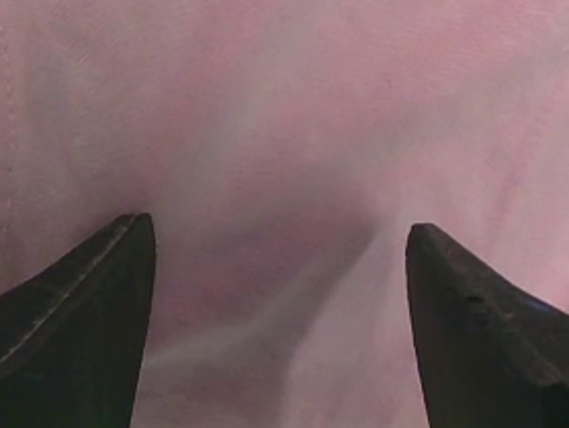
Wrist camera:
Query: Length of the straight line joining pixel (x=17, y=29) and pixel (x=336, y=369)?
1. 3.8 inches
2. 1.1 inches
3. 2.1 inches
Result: 1
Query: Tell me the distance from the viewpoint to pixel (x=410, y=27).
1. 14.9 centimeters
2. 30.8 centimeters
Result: 1
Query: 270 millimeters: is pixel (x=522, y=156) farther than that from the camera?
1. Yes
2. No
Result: 2
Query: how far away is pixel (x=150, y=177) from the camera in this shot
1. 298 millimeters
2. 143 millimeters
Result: 2
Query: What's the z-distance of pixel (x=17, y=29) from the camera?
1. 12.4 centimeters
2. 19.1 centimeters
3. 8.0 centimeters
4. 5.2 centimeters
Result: 1
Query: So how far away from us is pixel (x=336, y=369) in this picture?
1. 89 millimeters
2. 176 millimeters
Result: 2
